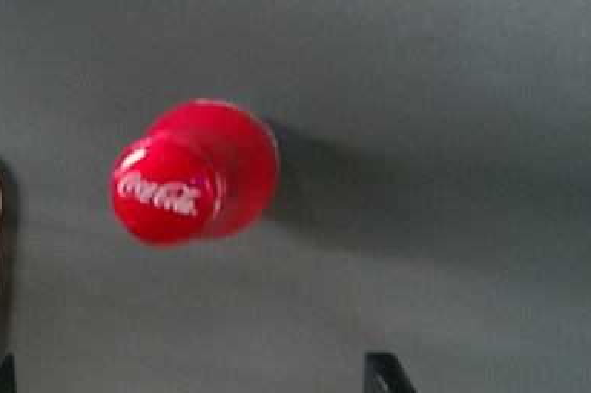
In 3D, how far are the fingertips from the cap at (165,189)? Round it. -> 5 cm.
